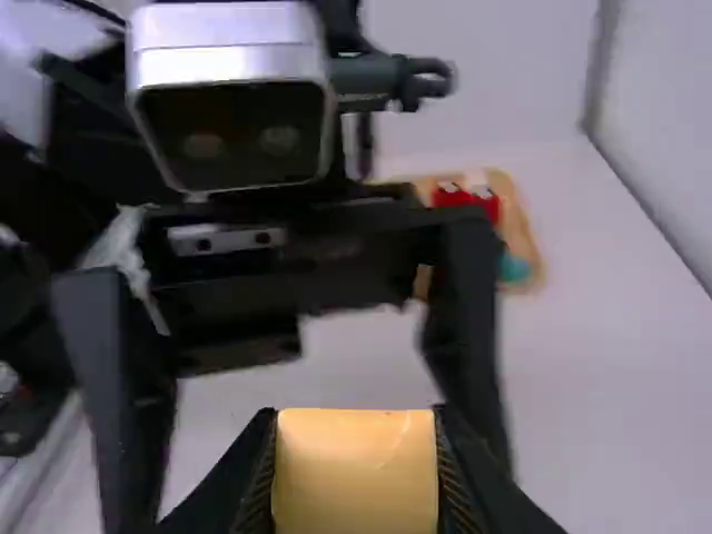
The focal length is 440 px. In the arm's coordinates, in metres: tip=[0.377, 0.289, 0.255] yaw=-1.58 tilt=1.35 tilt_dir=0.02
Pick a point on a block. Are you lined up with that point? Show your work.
Block: at (356, 473)
Spot straight below the gripper: (360, 432)
Offset right in the image ≈ 0.000 m
Offset up in the image ≈ -0.012 m
Image right, in the arm's axes = (cos(yaw), sin(yaw)) = (cos(-1.58), sin(-1.58)) = (-0.009, -1.000)
Image up, in the arm's axes = (-sin(yaw), cos(yaw)) = (1.000, -0.009)
Move = offset right * image right + offset up * image up = 0.000 * (-0.009, -1.000) + (-0.012) * (1.000, -0.009) = (-0.012, 0.000) m
Target = tip + move = (0.377, 0.289) + (-0.012, 0.000) = (0.365, 0.289) m
Length of the move = sqrt((-0.012)^2 + 0.000^2) = 0.012 m
Lined up (within 0.02 m)? 0.012 < 0.02, so yes
